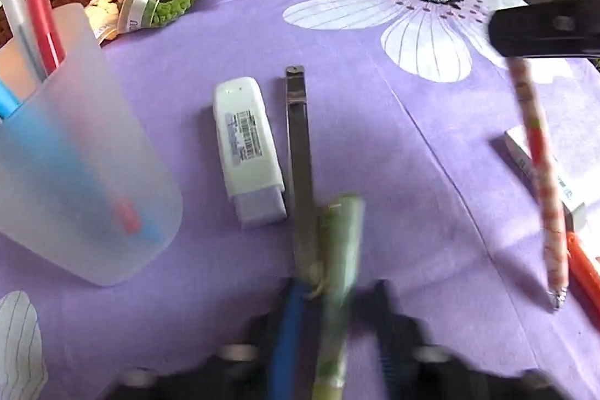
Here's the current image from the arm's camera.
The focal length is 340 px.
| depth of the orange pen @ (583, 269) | 124 mm. |
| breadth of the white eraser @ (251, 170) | 24 mm. |
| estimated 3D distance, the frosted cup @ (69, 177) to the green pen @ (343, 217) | 100 mm. |
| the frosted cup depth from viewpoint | 76 mm. |
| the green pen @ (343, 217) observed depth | 132 mm. |
